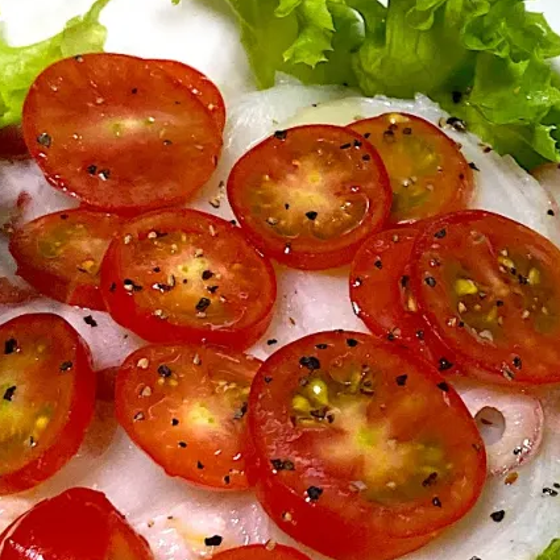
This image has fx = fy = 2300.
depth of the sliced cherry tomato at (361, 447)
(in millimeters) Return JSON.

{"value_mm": 262}

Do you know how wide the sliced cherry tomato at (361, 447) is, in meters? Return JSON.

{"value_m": 0.024}

